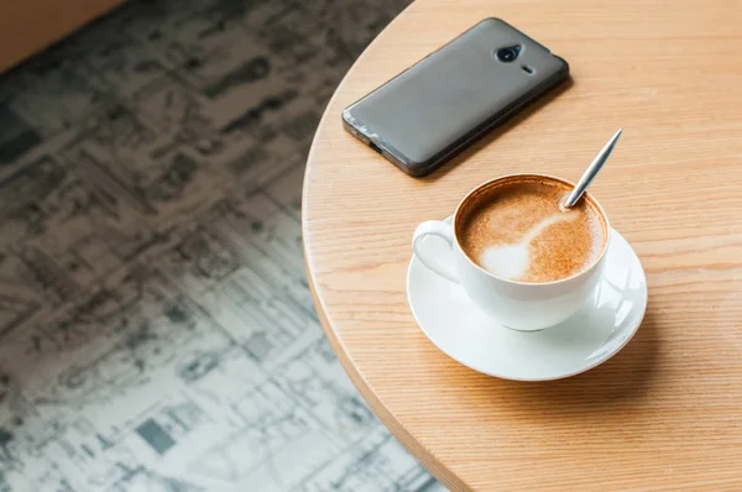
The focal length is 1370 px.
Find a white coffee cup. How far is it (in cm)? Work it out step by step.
Position in the image: (501, 288)
Opposite edges: (412, 241), (583, 303)
Size in the image = sqrt((583 - 412)^2 + (303 - 241)^2) = 182 px
Physical size ≈ 10.4 cm
Depth = focal length * physical size / size in the image = 1370 * 10.4 / 182 = 78.3 cm
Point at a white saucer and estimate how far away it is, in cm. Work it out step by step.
Position in the image: (531, 346)
Opposite edges: (419, 324), (642, 317)
Size in the image = sqrt((642 - 419)^2 + (324 - 317)^2) = 223 px
Physical size ≈ 13.2 cm
Depth = focal length * physical size / size in the image = 1370 * 13.2 / 223 = 81.1 cm
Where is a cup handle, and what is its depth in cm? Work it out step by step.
Position in the image: (432, 258)
Opposite edges: (426, 220), (452, 281)
Size in the image = sqrt((452 - 426)^2 + (281 - 220)^2) = 66 px
Physical size ≈ 3.9 cm
Depth = focal length * physical size / size in the image = 1370 * 3.9 / 66 = 81.0 cm
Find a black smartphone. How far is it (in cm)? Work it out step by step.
Position in the image: (454, 95)
Opposite edges: (365, 142), (545, 48)
Size in the image = sqrt((545 - 365)^2 + (142 - 48)^2) = 203 px
Physical size ≈ 14.1 cm
Depth = focal length * physical size / size in the image = 1370 * 14.1 / 203 = 95.2 cm
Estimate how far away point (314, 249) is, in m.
0.880
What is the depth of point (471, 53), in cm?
97.2
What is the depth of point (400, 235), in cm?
88.5
